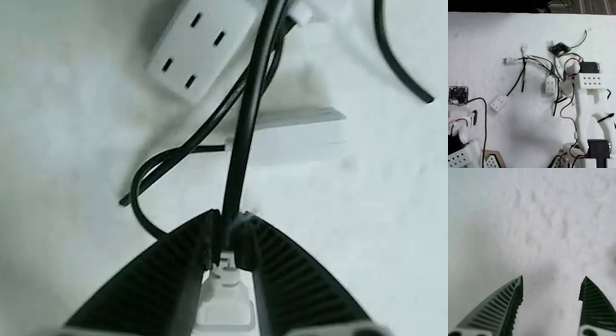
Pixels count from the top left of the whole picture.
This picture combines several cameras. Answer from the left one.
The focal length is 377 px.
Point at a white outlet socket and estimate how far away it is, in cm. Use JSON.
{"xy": [198, 38], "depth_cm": 17.0}
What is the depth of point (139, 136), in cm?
19.3
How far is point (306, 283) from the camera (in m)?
0.10
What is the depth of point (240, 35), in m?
0.17
